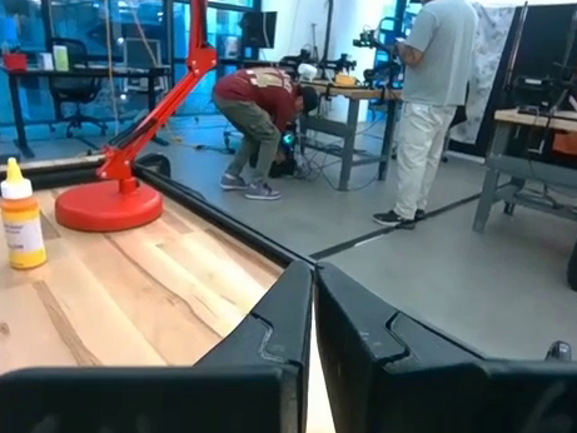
(1) Check: the spot at (547, 248) nearer than 11 ft to camera?
Solution: Yes
(2) Check: the spot at (422, 222) nearer than 7 ft to camera?
Solution: No
(3) Check: the spot at (368, 16) nearer than 24 ft to camera?
Solution: Yes
(4) Check: the spot at (124, 205) nearer than 1.2 ft to camera?
Solution: No
(5) Check: the spot at (530, 334) nearer than 2.3 ft to camera?
Solution: No
(6) Check: the spot at (104, 71) nearer than 20 ft to camera?
Solution: Yes
(7) Can you estimate how far the spot at (124, 205) is from the spot at (422, 222)?
Solution: Roughly 7.7 ft in a straight line.
